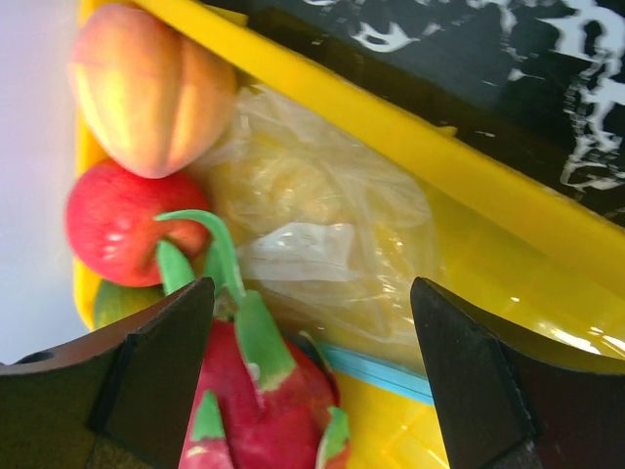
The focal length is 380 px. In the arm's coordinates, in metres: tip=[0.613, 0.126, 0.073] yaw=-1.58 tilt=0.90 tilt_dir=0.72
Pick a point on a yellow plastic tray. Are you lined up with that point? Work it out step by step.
Yellow plastic tray: pixel (550, 276)
Spot straight below the gripper: (369, 263)
Error right in the picture ≈ 0.073 m
Error up in the picture ≈ 0.007 m (measured in the arm's xy plane; from this camera angle, the point appears below the landing spot)
Picture right, in the arm's axes = (cos(yaw), sin(yaw)) = (cos(-1.58), sin(-1.58)) = (-0.009, -1.000)
Picture up, in the arm's axes = (-sin(yaw), cos(yaw)) = (1.000, -0.009)
Move = error right × picture right + error up × picture up = 0.073 × (-0.009, -1.000) + 0.007 × (1.000, -0.009) = (0.006, -0.073) m
Target = tip + move = (0.613, 0.126) + (0.006, -0.073) = (0.619, 0.053) m
Length of the move = √(0.006² + (-0.073)²) = 0.073 m
Lined up (within 0.02 m)? 0.073 ≥ 0.02, so no
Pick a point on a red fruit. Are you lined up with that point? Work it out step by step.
Red fruit: pixel (113, 232)
Spot straight below the gripper: (369, 263)
Error right in the picture ≈ -0.119 m
Error up in the picture ≈ 0.010 m
Picture right, in the arm's axes = (cos(yaw), sin(yaw)) = (cos(-1.58), sin(-1.58)) = (-0.009, -1.000)
Picture up, in the arm's axes = (-sin(yaw), cos(yaw)) = (1.000, -0.009)
Move = error right × picture right + error up × picture up = -0.119 × (-0.009, -1.000) + 0.010 × (1.000, -0.009) = (0.011, 0.119) m
Target = tip + move = (0.613, 0.126) + (0.011, 0.119) = (0.624, 0.245) m
Length of the move = √(0.011² + 0.119²) = 0.120 m
Lined up (within 0.02 m)? 0.120 ≥ 0.02, so no
